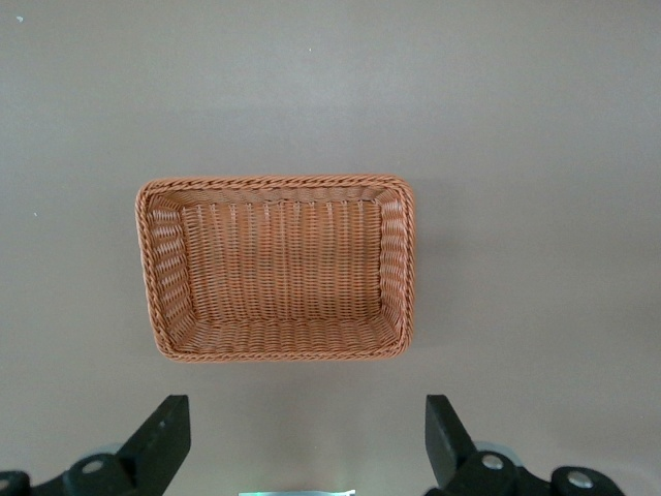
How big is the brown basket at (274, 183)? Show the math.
Real size ≈ 34.2 cm
Edge pixels: (144, 270), (414, 265)
Apparent size = √((414 - 144)² + (270 - 265)²) = 270 px
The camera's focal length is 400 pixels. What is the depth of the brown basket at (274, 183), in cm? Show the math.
Distance = focal length · real size / apparent size = 400 · 34.2 / 270 = 50.7 cm
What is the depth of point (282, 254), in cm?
56.1
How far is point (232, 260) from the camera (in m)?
0.562
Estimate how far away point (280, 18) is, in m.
0.495
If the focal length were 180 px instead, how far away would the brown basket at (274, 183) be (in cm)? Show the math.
Distance = focal length · real size / apparent size = 180 · 34.2 / 270 = 22.8 cm
